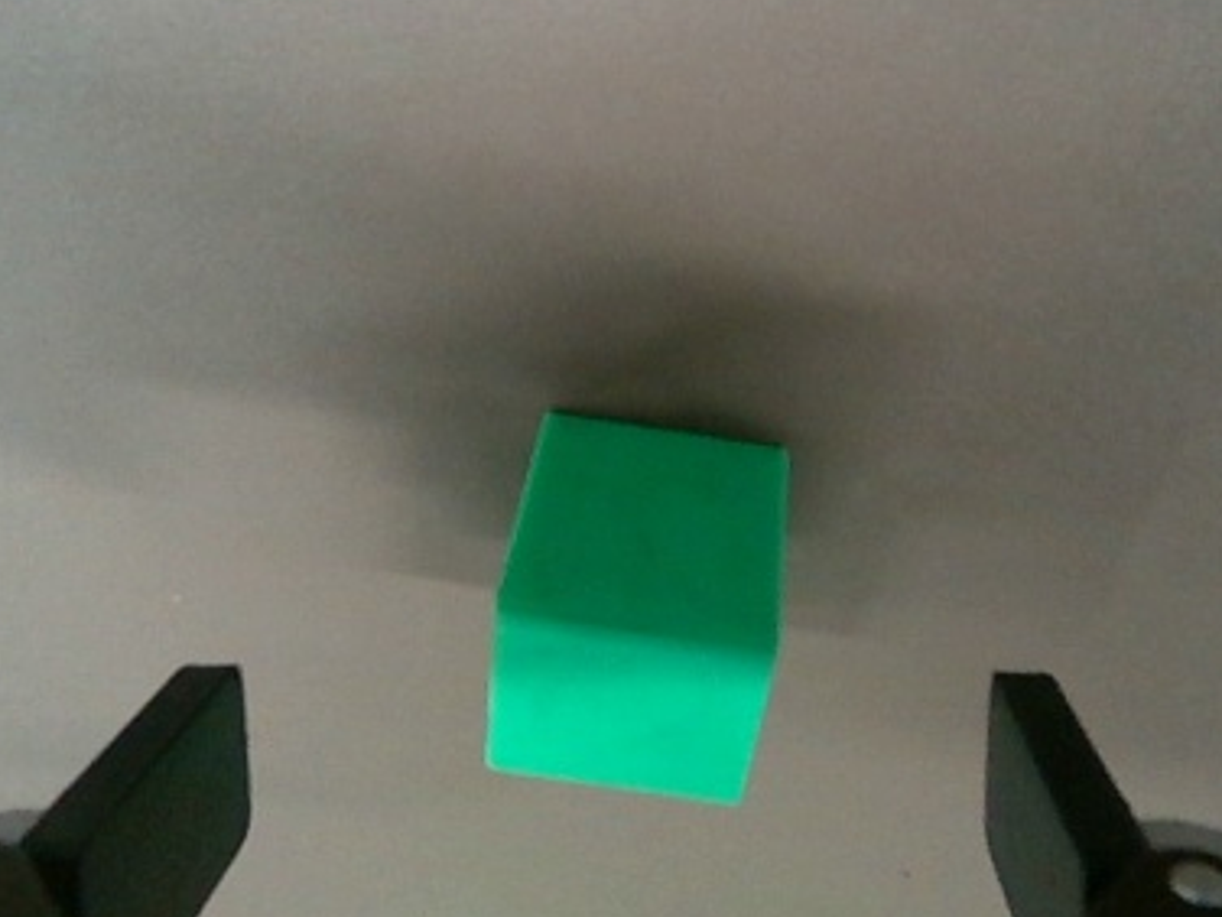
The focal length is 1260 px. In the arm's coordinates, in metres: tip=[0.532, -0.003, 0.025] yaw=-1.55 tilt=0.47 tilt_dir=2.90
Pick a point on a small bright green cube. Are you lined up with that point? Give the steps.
Small bright green cube: at (641, 606)
Where the gripper would land: (617, 749)
Error right in the image ≈ 0.004 m
Error up in the image ≈ 0.025 m
Image right, in the arm's axes = (cos(yaw), sin(yaw)) = (cos(-1.55), sin(-1.55)) = (0.021, -1.000)
Image up, in the arm's axes = (-sin(yaw), cos(yaw)) = (1.000, 0.021)
Move = error right * image right + error up * image up = 0.004 * (0.021, -1.000) + 0.025 * (1.000, 0.021) = (0.025, -0.003) m
Goal = tip + move = (0.532, -0.003) + (0.025, -0.003) = (0.557, -0.006) m
Distance to move = sqrt(0.025^2 + (-0.003)^2) = 0.025 m
Lined up (within 0.02 m)? 0.025 >= 0.02, so no
